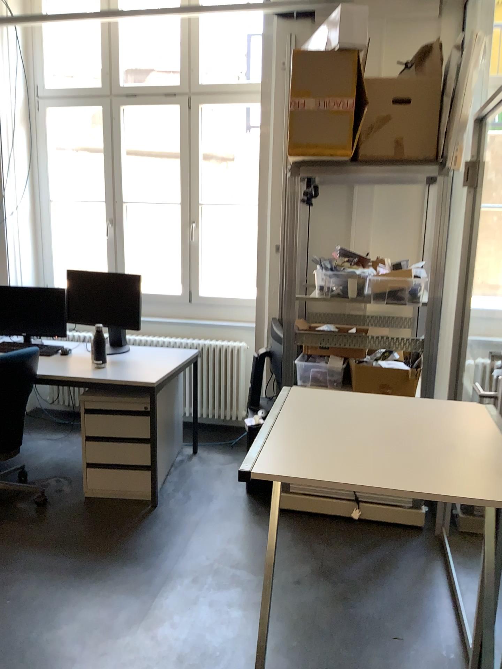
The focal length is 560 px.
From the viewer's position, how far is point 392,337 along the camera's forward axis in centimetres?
329

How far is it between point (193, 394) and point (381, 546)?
6.28 feet

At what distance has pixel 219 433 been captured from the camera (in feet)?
13.7

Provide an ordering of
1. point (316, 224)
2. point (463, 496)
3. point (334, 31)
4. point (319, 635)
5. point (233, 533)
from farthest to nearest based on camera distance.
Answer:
1. point (316, 224)
2. point (233, 533)
3. point (334, 31)
4. point (319, 635)
5. point (463, 496)

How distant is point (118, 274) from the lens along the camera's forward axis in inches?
145

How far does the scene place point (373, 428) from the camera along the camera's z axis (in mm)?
1383

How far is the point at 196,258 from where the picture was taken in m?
4.47

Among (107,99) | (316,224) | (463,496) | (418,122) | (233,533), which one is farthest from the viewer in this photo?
(107,99)

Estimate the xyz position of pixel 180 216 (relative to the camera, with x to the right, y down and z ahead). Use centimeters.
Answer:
(-54, -85, 431)

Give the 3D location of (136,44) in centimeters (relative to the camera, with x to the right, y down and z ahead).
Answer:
(-85, -211, 416)

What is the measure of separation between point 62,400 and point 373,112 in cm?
349

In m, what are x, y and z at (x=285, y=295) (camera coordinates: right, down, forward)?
(0.18, -0.17, 2.94)

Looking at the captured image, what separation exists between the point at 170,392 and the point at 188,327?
3.32 ft

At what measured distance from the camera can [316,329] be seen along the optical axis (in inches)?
127

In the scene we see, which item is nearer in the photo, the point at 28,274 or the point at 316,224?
the point at 316,224

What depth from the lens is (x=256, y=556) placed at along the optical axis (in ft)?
8.81

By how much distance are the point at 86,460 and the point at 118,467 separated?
189mm

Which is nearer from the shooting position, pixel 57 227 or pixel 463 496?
pixel 463 496

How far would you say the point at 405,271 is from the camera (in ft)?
9.38

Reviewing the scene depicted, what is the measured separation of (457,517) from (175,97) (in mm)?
3406

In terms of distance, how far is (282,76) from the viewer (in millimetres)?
3463

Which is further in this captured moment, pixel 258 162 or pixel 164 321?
pixel 164 321

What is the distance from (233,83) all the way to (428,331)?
2343 mm
